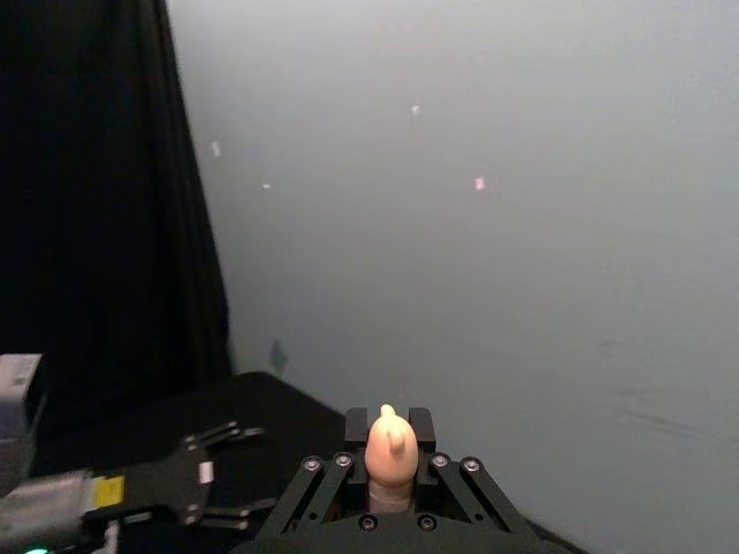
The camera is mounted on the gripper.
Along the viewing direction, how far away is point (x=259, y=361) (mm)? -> Seen from the camera, point (x=259, y=361) lies at a depth of 945 mm.
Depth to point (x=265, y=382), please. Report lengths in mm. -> The range from the camera to point (x=265, y=382) is 872 mm.
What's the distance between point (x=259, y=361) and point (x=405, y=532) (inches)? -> The distance separating point (x=259, y=361) and point (x=405, y=532) is roughly 35.0 in.
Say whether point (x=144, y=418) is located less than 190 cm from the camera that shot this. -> Yes
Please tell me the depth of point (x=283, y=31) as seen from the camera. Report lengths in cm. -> In camera coordinates, point (x=283, y=31) has a depth of 64.1 cm.
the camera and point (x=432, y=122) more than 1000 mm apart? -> No
